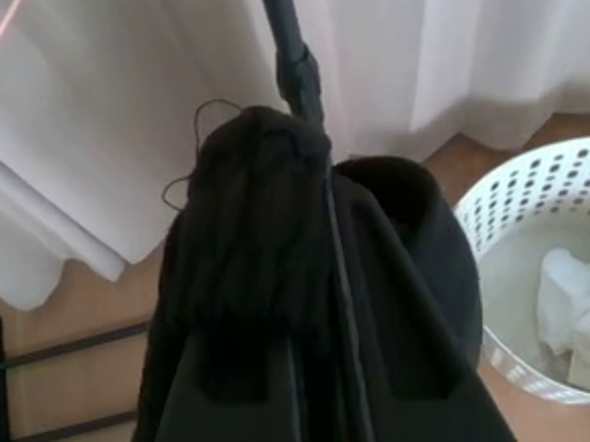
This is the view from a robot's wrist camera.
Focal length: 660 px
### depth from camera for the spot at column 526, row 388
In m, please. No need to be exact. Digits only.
1.16

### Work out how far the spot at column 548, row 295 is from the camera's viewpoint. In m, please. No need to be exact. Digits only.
1.19

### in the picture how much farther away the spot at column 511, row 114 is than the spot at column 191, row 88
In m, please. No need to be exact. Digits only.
0.24

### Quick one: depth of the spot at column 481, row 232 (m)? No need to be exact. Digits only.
1.12

